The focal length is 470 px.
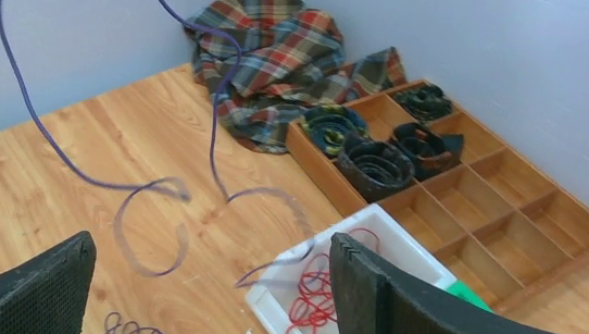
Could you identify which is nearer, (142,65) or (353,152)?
(353,152)

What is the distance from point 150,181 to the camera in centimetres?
63.5

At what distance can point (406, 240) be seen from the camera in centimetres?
52.5

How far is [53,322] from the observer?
0.343 feet

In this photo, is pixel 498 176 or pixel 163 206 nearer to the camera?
pixel 163 206

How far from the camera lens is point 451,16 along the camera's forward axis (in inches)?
28.31

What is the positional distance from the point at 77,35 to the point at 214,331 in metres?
0.518

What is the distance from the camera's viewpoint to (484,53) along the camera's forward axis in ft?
2.309

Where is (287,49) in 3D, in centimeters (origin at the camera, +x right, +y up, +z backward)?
(-1.5, 19.6, -79.5)

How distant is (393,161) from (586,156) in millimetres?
248

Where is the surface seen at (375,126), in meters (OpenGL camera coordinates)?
(0.120, 0.061, -0.738)

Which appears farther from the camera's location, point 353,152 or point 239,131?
point 239,131

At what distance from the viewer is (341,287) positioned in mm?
132

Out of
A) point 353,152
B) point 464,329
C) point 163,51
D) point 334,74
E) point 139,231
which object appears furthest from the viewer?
point 163,51

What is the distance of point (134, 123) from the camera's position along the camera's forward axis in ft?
2.345

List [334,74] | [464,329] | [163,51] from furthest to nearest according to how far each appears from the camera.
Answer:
[163,51]
[334,74]
[464,329]

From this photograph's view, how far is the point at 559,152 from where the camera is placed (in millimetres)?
682

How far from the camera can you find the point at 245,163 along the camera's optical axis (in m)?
0.685

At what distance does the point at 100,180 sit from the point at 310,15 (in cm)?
46.2

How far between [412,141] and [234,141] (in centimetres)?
25.7

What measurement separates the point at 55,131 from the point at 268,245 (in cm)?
37.9

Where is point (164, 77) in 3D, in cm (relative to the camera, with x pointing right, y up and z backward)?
(-23.0, 15.7, -80.7)

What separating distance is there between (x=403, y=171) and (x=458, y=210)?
0.107 meters
